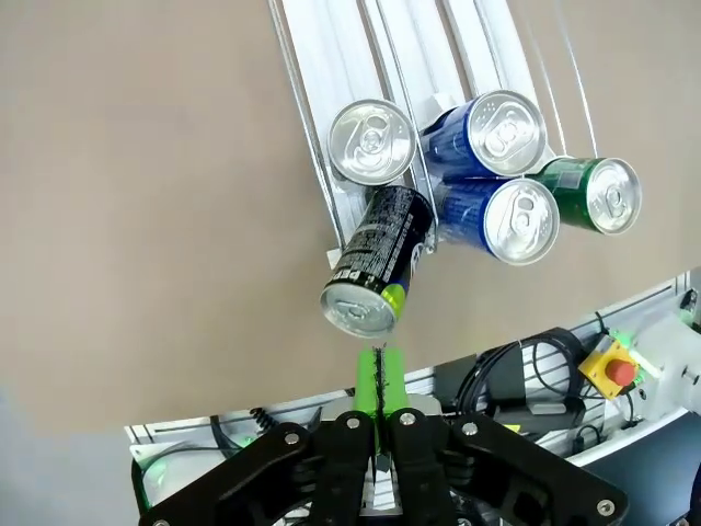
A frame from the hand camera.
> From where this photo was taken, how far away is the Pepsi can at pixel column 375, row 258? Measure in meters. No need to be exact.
0.25 meters.
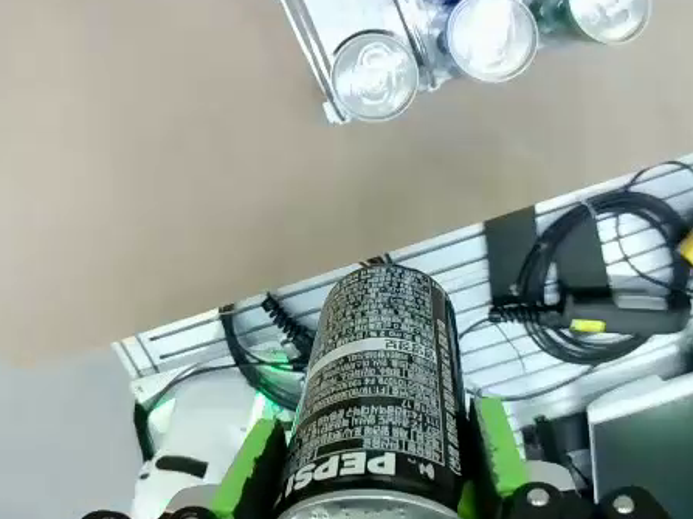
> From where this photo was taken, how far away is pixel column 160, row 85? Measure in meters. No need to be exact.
0.45 meters.
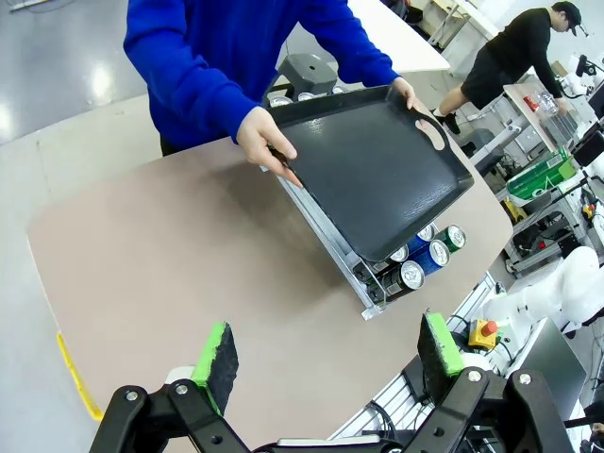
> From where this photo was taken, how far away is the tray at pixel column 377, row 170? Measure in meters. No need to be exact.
0.59 meters.
